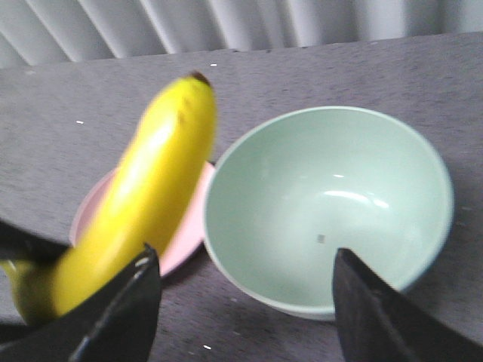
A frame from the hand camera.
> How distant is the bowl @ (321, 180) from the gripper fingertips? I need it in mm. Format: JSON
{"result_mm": 280}
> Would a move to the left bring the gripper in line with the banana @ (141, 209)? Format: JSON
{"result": true}
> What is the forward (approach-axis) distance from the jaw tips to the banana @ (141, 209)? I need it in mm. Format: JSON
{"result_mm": 64}
